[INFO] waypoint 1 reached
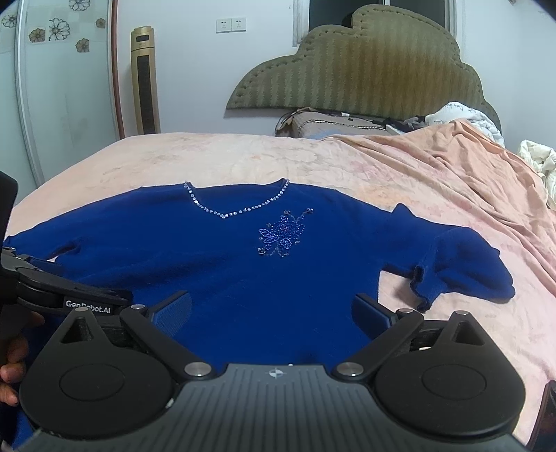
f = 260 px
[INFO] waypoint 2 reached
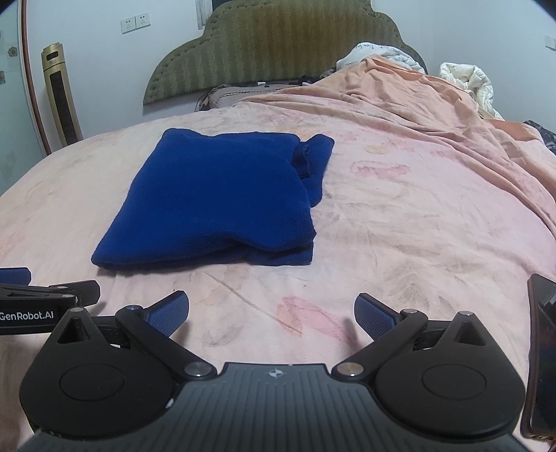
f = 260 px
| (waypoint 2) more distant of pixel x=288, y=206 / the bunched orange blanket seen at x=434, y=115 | bunched orange blanket seen at x=434, y=115 |
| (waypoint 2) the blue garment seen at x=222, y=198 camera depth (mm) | 234 |
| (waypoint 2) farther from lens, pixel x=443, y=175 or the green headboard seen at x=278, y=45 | green headboard seen at x=278, y=45 |
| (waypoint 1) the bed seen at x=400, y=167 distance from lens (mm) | 556 |
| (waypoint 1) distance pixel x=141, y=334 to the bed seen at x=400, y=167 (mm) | 624 |
